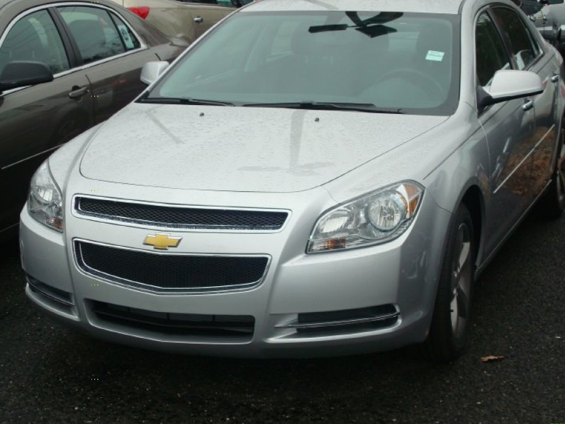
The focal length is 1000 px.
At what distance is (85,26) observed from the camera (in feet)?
22.4

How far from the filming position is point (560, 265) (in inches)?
227

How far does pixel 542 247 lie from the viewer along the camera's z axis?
6.15 meters

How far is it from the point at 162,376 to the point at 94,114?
2.63 meters

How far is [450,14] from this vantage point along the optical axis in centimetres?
528

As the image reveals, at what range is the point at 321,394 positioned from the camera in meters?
4.07

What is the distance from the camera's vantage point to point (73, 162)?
438 centimetres

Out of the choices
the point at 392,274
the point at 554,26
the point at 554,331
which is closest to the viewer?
the point at 392,274

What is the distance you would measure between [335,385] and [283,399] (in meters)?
0.25

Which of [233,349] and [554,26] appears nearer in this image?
[233,349]

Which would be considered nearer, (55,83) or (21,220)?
(21,220)

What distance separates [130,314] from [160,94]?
1.72 m

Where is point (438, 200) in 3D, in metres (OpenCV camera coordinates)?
(0.62, -0.05, 3.98)

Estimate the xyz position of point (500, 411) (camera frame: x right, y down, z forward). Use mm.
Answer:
(849, 778, 3891)

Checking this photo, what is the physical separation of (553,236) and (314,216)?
3.11 meters

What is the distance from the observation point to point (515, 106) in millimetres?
5271

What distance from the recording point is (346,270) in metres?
3.68

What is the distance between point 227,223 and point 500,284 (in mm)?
2239

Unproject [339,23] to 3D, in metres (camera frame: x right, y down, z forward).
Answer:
(0.31, -1.01, 5.37)

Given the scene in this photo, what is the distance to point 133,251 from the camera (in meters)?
3.78

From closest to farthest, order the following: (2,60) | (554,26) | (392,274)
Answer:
(392,274) < (2,60) < (554,26)

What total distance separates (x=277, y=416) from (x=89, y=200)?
44.8 inches

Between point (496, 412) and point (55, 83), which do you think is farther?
point (55, 83)
